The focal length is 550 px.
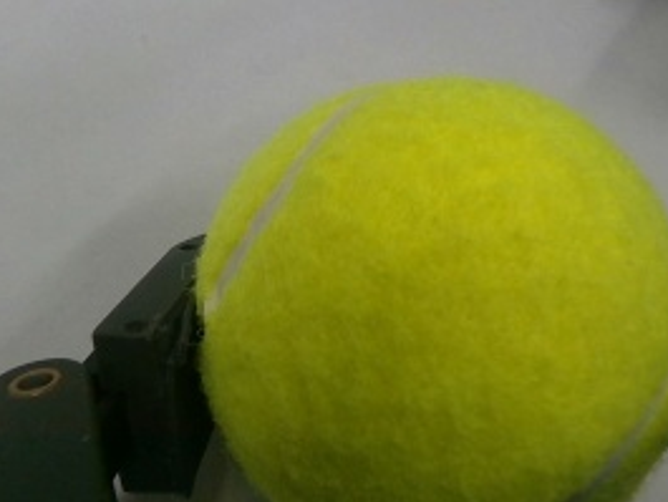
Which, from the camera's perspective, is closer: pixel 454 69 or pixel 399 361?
pixel 399 361

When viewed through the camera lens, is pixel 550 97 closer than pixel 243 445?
No

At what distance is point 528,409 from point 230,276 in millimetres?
38

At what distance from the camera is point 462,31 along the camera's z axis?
0.520ft

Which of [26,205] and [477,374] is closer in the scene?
[477,374]

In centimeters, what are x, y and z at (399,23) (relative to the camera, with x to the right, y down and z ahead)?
(1.9, -6.4, 15.4)

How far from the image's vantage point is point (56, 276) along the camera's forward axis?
4.13 inches

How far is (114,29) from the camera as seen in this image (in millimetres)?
133

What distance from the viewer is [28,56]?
125 mm

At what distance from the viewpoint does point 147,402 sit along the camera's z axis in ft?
0.229

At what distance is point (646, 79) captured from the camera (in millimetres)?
165

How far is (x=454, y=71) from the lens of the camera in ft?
0.494

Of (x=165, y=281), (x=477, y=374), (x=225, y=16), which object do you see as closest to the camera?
(x=477, y=374)

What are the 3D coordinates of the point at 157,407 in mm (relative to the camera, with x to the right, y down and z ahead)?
(-22, 20, 70)

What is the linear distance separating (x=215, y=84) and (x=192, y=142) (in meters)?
0.018

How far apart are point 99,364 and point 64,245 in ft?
0.153

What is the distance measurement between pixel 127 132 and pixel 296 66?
45mm

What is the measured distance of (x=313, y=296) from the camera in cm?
6.0

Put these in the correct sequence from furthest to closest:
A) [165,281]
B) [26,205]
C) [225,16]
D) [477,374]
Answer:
1. [225,16]
2. [26,205]
3. [165,281]
4. [477,374]

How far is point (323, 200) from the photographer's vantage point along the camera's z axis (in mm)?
62

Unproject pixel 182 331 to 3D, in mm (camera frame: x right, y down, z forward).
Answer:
(-21, 11, 76)
